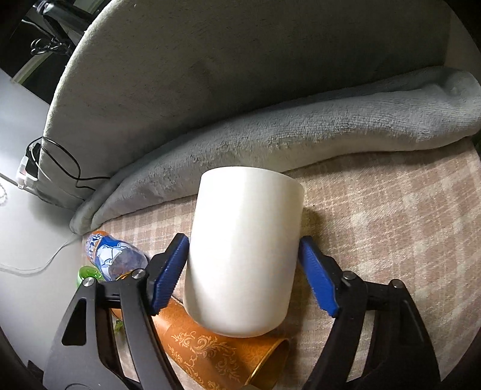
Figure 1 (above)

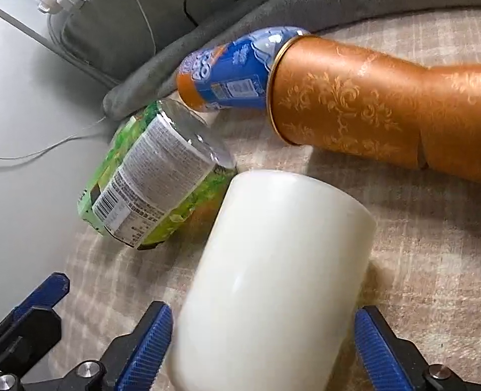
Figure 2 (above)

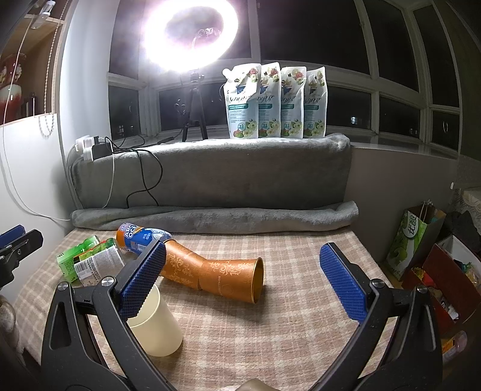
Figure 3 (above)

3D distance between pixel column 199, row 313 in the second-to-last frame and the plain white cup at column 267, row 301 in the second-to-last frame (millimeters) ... 25
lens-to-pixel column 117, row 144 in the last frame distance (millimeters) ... 709
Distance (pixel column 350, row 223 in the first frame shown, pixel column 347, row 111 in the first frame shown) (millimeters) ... 81
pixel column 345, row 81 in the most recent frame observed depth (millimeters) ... 943
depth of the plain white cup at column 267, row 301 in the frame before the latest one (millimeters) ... 91
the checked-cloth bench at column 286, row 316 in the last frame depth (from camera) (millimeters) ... 209
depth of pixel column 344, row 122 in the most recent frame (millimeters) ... 1083
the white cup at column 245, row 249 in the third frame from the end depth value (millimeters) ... 84
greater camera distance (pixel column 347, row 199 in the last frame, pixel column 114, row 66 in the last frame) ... pixel column 114, row 66 in the last frame
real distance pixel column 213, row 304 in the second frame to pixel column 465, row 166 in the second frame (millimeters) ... 112
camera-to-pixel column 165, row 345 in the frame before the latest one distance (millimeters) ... 100
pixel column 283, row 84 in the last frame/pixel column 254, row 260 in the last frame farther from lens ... pixel column 283, row 84 in the last frame
